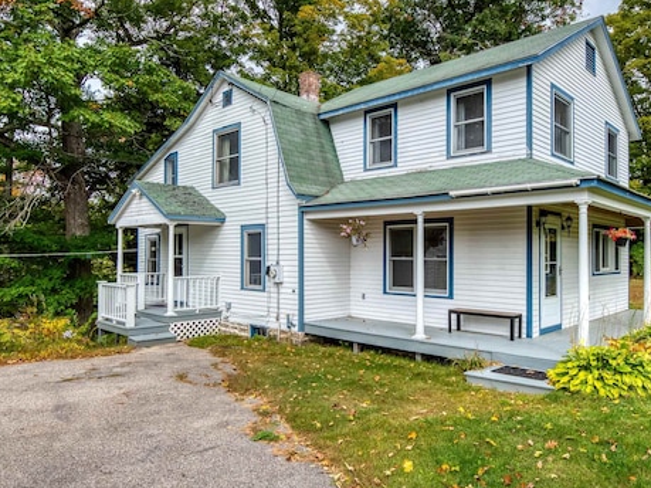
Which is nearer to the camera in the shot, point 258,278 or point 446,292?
point 446,292

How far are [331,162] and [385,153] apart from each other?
152 cm

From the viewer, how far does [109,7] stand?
18359 mm

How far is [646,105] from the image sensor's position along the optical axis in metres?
23.0

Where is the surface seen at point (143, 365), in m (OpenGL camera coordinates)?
(-3.37, -2.28, -9.15)

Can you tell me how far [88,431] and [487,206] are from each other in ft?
20.7

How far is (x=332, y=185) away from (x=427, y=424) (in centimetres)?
742

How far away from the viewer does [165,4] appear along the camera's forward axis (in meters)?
19.1

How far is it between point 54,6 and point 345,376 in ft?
46.4

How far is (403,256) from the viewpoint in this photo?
1021cm

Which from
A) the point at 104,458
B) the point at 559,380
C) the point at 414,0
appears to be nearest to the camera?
the point at 104,458

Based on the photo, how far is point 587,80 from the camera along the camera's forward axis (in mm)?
10868

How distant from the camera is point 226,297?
494 inches

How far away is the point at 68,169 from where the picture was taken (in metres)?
17.7

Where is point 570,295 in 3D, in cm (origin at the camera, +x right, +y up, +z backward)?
(508, -107, -936)

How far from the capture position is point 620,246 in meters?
11.8

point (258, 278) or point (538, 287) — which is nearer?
point (538, 287)

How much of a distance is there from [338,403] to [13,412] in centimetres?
417

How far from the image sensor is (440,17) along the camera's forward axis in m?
28.5

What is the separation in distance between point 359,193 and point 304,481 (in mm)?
6711

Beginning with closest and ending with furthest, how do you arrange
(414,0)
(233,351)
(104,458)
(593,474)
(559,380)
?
(593,474)
(104,458)
(559,380)
(233,351)
(414,0)

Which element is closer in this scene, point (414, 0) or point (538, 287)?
point (538, 287)

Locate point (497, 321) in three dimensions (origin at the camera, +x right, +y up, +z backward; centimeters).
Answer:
(317, -142, -845)
